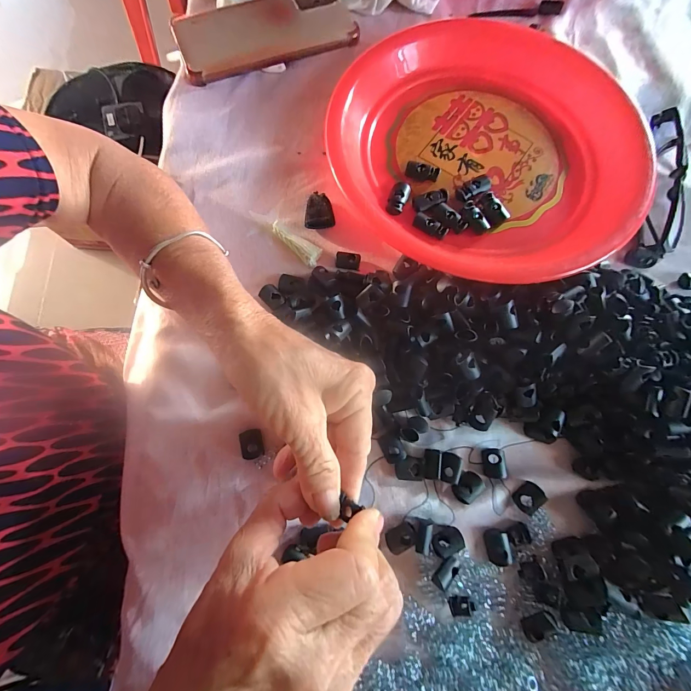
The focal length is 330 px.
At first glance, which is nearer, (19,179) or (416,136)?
(19,179)

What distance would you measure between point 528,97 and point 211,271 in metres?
0.324

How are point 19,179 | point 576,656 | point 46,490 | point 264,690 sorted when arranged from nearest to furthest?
1. point 264,690
2. point 19,179
3. point 576,656
4. point 46,490

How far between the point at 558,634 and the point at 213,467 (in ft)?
0.820

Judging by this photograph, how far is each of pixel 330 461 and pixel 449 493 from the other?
0.109 metres

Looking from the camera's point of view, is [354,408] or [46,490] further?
[46,490]

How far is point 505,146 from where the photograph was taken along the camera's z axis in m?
0.285

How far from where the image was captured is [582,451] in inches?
9.63

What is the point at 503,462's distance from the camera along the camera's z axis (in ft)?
0.780

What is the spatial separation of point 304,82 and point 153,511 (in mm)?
383

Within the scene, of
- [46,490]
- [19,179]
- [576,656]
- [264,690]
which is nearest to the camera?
[264,690]

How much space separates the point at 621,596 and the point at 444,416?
0.475 feet

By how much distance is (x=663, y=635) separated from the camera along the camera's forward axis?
21.4 cm

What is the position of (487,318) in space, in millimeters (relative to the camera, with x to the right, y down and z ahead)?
(103, -21, 240)

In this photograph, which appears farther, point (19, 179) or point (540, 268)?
point (540, 268)

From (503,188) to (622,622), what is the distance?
0.315 meters

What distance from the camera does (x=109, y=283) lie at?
739 millimetres

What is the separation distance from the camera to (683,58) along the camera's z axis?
0.340 metres

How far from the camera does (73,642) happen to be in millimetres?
326

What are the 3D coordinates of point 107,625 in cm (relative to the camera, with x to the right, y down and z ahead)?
(-24.3, 28.2, 33.5)

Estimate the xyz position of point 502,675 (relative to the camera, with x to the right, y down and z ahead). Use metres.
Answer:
(0.096, 0.202, 0.211)

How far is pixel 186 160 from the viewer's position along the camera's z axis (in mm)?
273

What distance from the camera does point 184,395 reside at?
0.783 ft
